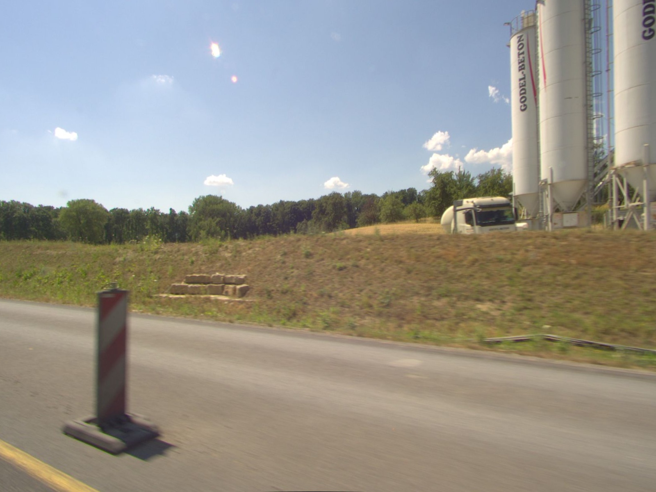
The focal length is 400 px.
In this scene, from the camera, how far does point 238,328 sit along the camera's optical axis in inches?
342

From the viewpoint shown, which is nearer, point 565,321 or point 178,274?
point 565,321

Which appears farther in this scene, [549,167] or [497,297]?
[549,167]

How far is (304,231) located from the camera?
16723mm

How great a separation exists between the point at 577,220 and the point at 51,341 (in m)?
27.7

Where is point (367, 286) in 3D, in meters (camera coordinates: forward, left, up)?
(12.29, -1.20, -1.20)

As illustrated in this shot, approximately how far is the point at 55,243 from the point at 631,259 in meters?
30.8

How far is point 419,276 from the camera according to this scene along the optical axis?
1203cm

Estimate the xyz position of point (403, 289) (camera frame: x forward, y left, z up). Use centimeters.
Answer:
(1163, -216, -121)

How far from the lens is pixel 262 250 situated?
1651cm

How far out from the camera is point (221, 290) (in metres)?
15.3

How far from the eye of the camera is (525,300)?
32.9ft

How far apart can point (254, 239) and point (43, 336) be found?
10877 mm

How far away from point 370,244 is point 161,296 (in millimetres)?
8200

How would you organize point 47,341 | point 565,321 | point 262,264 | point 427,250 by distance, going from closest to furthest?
point 47,341, point 565,321, point 427,250, point 262,264

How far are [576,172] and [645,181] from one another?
4.24 m

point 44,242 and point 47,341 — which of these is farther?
point 44,242

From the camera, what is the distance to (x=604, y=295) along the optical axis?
375 inches

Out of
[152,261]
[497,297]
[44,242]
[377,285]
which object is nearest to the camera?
[497,297]

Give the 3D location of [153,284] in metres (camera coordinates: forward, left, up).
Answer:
(16.68, 7.40, -1.57)

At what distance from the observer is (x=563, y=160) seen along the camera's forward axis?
84.9ft

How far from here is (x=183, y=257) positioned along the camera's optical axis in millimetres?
18156

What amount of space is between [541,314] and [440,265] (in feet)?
10.9
